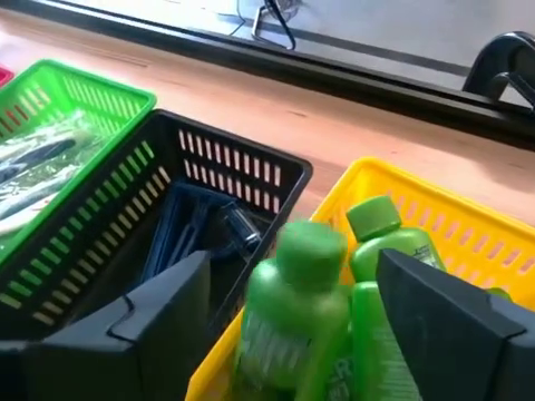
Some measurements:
In this shot, which object is farther from the gripper's fingertips, the green basket @ x=54, y=90 or the green Pert bottle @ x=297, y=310? Answer: The green basket.
To place the yellow basket @ x=497, y=252 at the green Pert bottle, which direction across the image would it travel, left or right? Answer: Left.
In the image, to move the green basket @ x=54, y=90 to the yellow basket @ x=497, y=252, is the direction down or up? Answer: Down.
Seen from the camera, does the yellow basket @ x=497, y=252 have to move closer or farther to get over to the green basket @ x=54, y=90? Answer: Farther.
